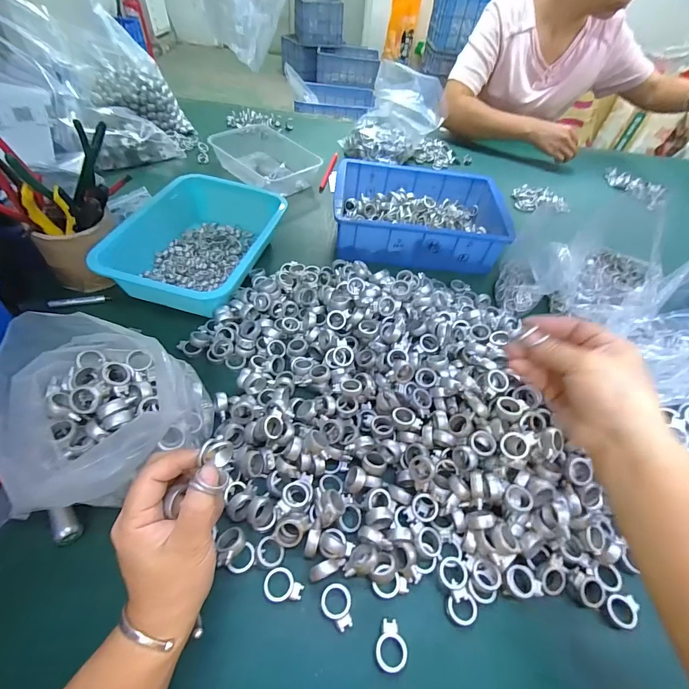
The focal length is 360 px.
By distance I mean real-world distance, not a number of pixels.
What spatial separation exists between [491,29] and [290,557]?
114.4cm

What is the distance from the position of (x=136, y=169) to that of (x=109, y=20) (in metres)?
0.242

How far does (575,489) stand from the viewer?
13.88 inches

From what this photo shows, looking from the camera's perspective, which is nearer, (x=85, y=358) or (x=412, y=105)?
(x=85, y=358)

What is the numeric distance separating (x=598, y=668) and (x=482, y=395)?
0.815 feet

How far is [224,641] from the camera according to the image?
0.300m

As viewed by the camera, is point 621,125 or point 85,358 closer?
point 85,358

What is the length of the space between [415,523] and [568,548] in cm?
15.5

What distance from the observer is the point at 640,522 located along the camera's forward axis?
236 mm

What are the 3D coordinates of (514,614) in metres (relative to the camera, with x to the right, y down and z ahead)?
(0.154, 0.245, 0.329)

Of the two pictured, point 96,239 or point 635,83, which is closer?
point 96,239

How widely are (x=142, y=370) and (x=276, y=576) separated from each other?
0.776 ft

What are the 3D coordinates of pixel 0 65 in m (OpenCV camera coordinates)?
(-0.469, -0.380, 0.495)

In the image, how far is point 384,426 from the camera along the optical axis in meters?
0.418

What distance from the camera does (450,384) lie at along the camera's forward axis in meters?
0.409

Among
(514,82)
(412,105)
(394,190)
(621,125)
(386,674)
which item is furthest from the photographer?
(621,125)

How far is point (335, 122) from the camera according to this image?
3.127 feet

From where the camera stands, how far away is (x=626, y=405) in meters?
0.237

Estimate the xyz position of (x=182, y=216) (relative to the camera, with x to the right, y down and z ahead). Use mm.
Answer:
(-267, -212, 601)

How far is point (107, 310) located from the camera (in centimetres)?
51.0

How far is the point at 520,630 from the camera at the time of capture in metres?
0.324

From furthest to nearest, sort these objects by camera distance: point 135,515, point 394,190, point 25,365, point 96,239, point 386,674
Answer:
point 394,190, point 96,239, point 25,365, point 386,674, point 135,515

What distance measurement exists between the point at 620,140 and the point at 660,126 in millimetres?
175
